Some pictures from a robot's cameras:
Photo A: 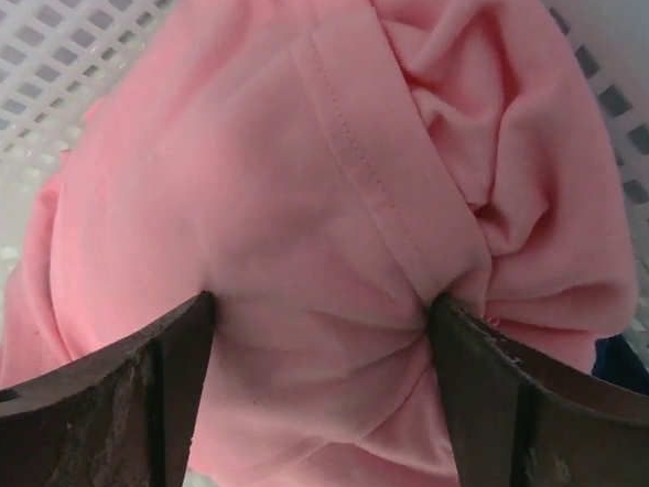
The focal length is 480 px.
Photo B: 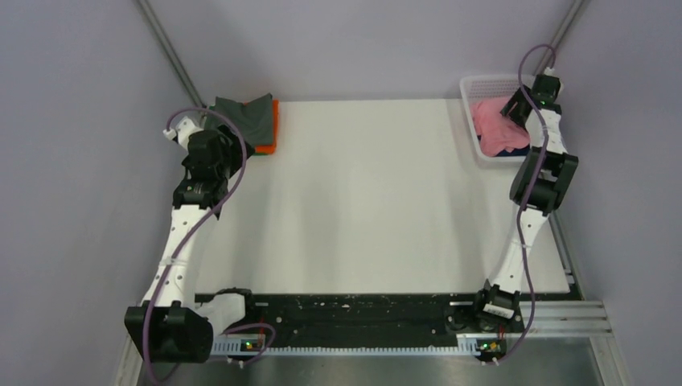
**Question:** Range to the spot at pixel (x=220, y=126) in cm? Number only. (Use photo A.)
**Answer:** 12.9

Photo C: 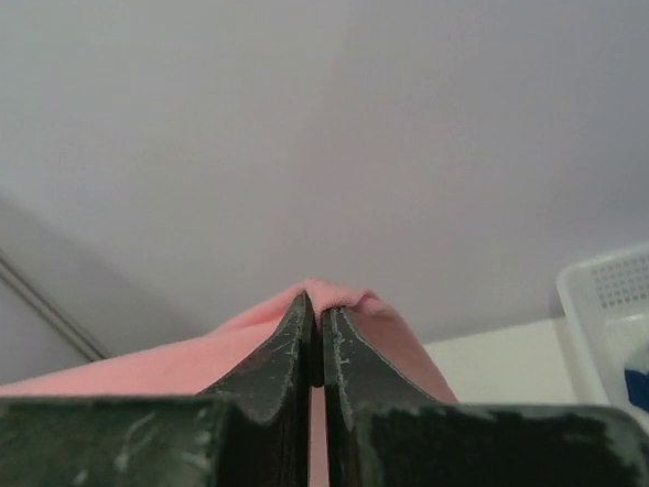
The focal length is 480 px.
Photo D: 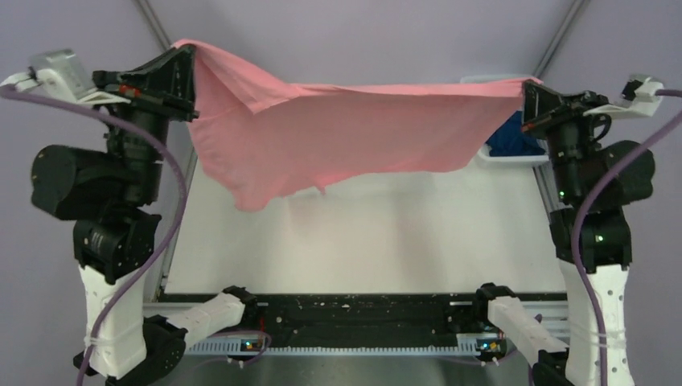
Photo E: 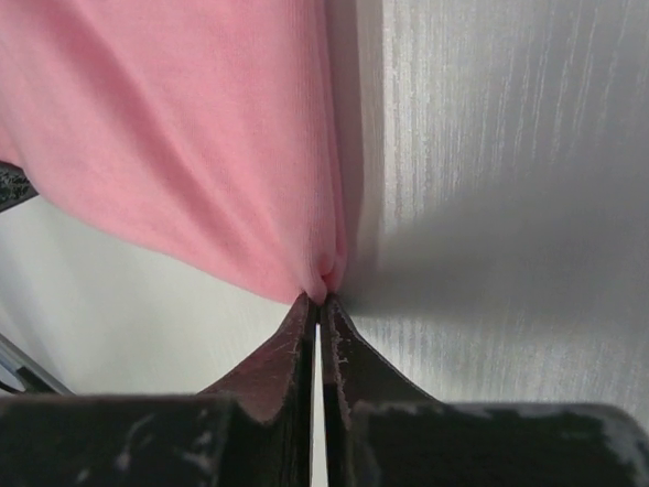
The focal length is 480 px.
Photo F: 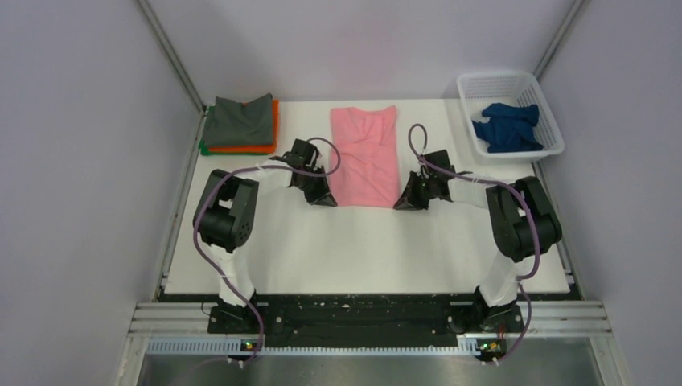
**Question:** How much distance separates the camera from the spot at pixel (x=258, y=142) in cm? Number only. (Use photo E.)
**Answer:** 12.8

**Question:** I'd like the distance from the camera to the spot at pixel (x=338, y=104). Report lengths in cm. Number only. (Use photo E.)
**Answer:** 11.3

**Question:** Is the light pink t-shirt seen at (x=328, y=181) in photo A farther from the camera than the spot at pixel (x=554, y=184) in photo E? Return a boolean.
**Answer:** true

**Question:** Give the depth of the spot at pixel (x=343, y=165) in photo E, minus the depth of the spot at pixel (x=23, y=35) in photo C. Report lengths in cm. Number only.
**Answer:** -53.5

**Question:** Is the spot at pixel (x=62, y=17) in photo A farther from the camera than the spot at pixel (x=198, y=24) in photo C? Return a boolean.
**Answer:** false

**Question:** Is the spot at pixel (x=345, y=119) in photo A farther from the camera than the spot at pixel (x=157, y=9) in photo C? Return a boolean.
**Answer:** false

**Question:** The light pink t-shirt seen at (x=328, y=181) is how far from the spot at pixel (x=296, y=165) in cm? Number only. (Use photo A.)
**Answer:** 0.9

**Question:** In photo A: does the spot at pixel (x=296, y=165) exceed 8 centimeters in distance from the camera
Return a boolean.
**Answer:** true

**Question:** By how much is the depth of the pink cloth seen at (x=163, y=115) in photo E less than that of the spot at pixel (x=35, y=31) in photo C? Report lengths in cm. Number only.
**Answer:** 49.8

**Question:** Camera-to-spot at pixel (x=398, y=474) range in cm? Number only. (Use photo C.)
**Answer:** 3.1

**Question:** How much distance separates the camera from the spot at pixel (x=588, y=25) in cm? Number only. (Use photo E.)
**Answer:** 7.5

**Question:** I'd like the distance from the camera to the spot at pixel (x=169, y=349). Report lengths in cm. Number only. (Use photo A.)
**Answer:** 10.8

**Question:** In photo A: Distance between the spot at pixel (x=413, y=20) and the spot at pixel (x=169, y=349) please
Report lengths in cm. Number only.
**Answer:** 10.1

